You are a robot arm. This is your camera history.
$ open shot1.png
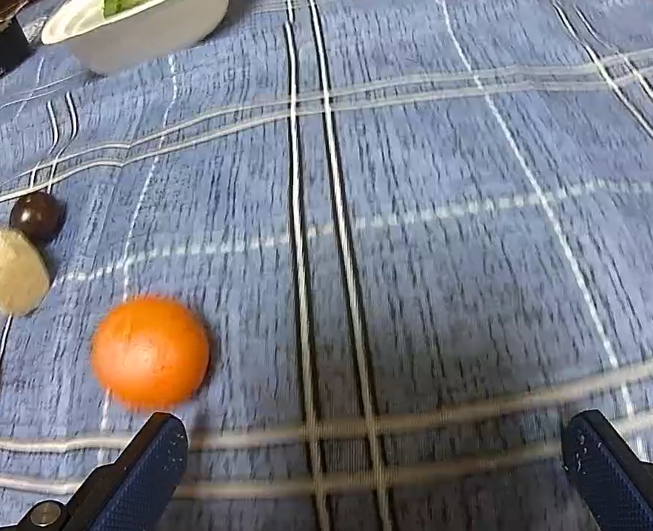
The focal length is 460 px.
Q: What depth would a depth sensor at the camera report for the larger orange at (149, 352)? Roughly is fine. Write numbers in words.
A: twelve centimetres
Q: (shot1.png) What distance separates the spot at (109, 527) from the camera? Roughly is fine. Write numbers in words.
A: seven centimetres
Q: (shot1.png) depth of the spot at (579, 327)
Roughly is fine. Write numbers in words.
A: twelve centimetres
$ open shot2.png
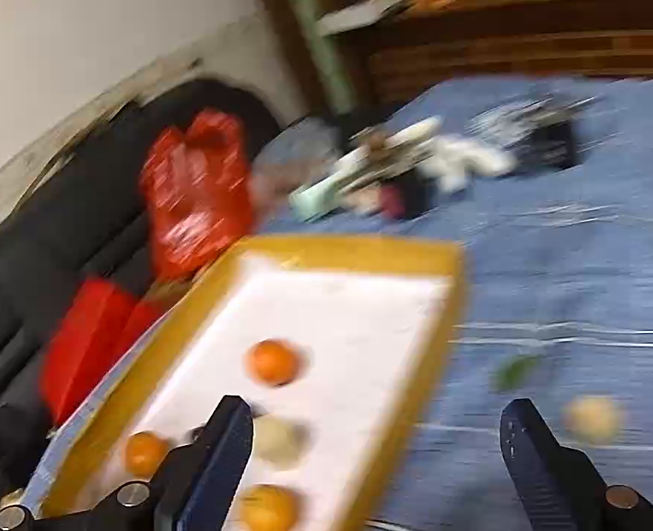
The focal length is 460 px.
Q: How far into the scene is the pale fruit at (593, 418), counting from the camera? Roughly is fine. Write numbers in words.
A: twenty centimetres
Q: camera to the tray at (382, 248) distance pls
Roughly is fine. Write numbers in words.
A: thirty-six centimetres
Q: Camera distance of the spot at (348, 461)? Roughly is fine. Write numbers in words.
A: twenty-six centimetres
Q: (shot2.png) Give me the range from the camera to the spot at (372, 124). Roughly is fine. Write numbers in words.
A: one hundred twenty-five centimetres
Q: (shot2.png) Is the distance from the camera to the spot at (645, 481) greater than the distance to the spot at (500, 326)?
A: nope
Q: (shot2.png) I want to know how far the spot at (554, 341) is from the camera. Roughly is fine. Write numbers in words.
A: twenty-seven centimetres
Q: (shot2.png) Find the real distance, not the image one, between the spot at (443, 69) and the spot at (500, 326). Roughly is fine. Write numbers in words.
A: one hundred thirteen centimetres
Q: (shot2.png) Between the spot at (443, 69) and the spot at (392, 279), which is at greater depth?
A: the spot at (443, 69)
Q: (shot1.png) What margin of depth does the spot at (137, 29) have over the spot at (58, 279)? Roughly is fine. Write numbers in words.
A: five centimetres
